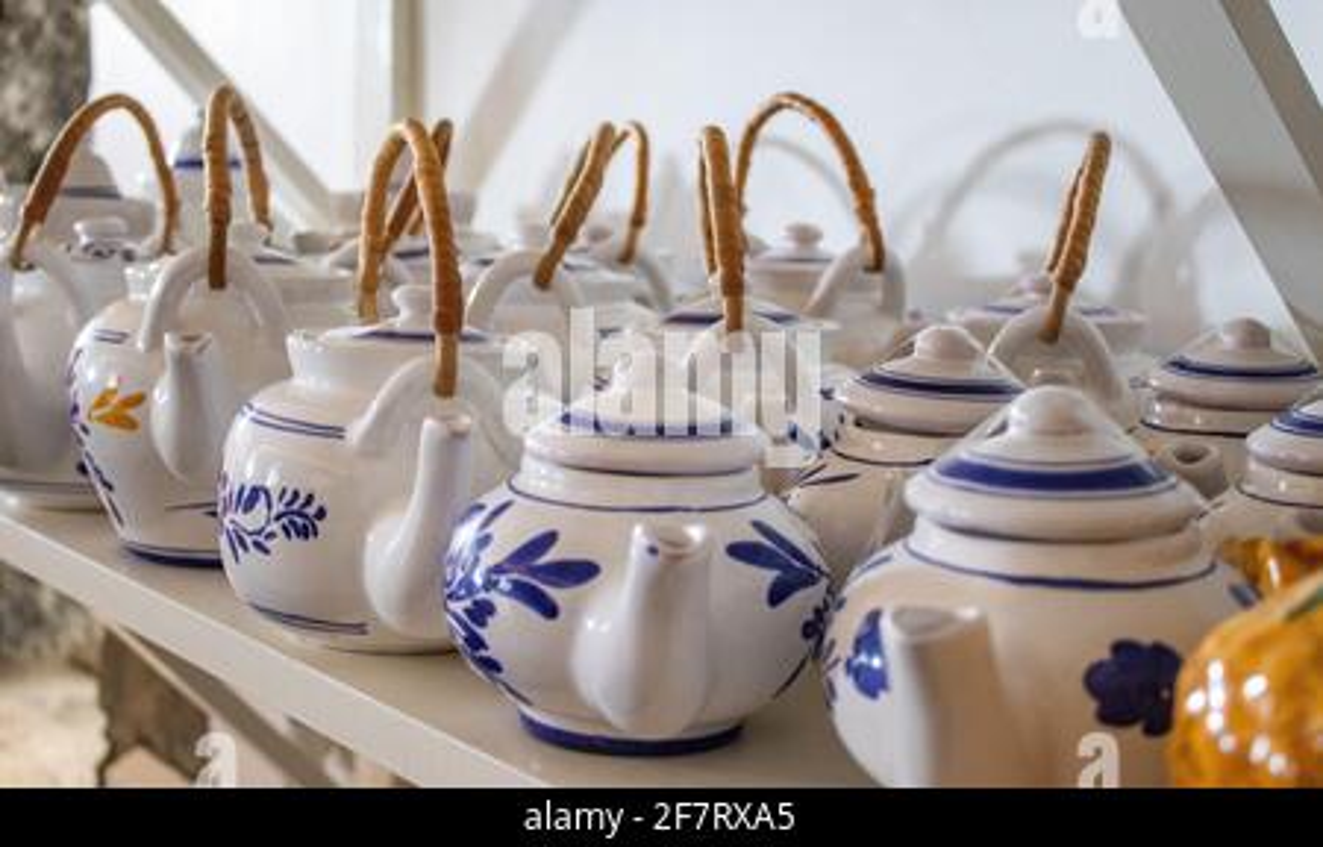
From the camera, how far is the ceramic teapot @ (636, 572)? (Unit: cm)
around 97.4 cm
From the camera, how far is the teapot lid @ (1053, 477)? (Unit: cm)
around 94.4 cm
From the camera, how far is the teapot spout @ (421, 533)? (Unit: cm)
around 112.3 cm
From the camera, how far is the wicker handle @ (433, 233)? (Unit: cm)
around 113.4 cm
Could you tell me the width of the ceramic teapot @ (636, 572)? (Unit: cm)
around 15.0 cm
